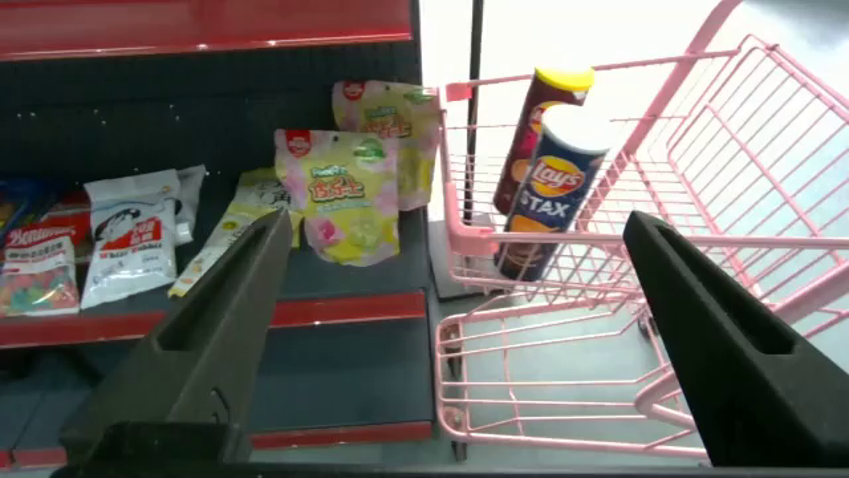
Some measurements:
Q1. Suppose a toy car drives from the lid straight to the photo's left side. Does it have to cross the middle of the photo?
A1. yes

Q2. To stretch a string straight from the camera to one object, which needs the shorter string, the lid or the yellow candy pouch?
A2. the lid

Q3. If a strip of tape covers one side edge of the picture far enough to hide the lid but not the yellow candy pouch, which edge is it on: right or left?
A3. right

